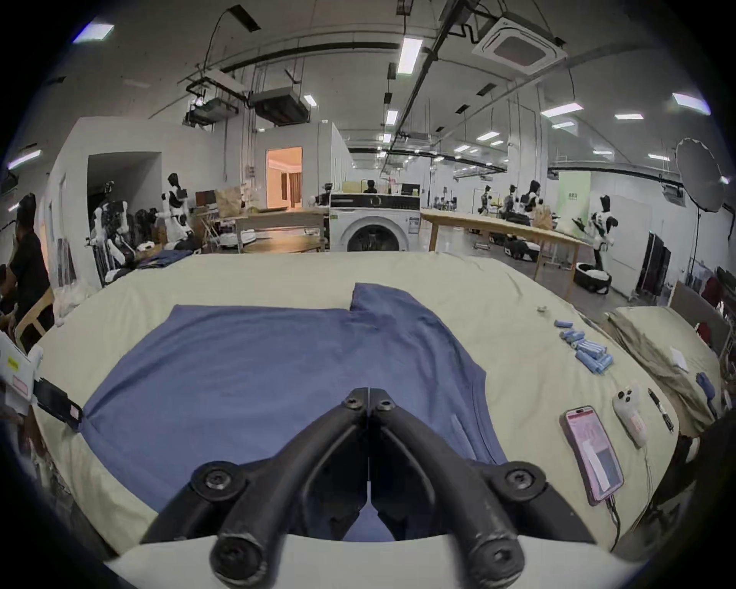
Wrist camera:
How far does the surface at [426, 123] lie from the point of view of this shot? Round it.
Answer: 6.4 metres.
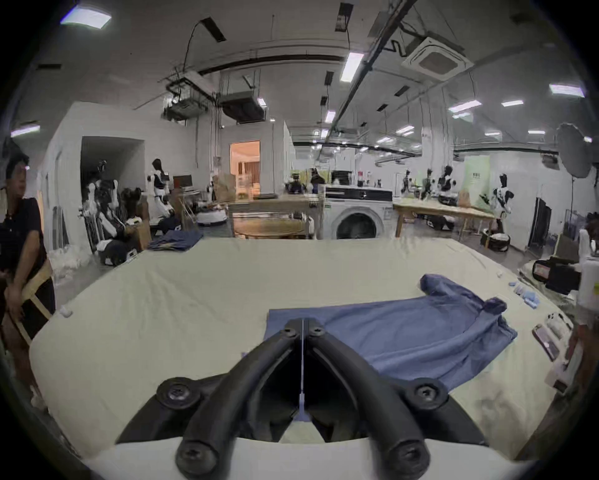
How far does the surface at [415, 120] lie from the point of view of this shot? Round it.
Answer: 5.1 metres.
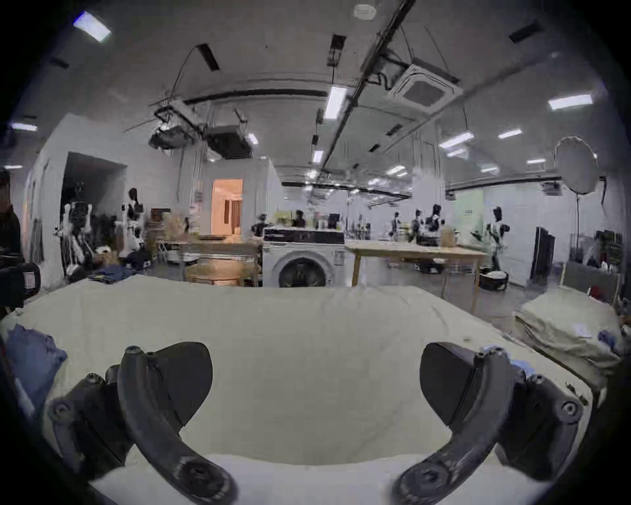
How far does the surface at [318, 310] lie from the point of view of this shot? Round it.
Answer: 0.7 metres.
